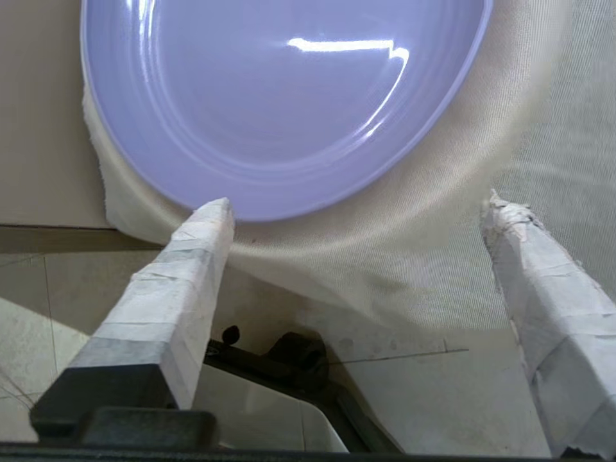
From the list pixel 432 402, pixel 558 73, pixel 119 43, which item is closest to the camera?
pixel 558 73

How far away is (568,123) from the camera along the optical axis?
0.491ft

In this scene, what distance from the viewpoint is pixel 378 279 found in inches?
7.50

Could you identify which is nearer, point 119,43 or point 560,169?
point 560,169

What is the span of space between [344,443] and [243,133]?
0.37 metres

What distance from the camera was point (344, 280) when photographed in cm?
19.5

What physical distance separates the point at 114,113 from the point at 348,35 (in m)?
0.12

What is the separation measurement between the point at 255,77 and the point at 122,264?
84.9 centimetres

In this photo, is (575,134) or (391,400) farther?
(391,400)

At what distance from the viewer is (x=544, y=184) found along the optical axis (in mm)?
161

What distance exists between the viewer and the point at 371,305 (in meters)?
0.21

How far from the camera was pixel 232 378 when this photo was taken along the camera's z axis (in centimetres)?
49.7

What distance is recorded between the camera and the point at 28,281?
3.523ft

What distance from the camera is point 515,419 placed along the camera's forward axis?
0.59 meters

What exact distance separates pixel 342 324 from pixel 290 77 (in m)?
0.57

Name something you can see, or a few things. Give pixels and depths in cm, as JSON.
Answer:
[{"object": "lilac plate", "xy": [274, 96], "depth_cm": 19.6}]

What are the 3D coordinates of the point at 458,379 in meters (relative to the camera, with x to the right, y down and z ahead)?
(0.232, 0.229, 0.626)

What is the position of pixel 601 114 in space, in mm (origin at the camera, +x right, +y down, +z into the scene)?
(105, -42, 142)
